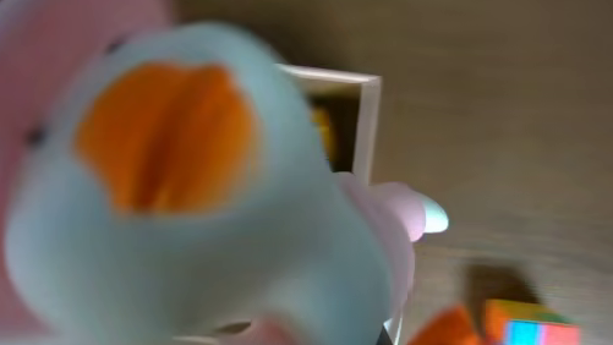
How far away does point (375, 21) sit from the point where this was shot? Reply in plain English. 35.1 centimeters or so.
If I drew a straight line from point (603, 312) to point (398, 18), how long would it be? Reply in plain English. Best guess: 31.2 centimeters.
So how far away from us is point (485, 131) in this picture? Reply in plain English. Depth: 33.8 centimeters.
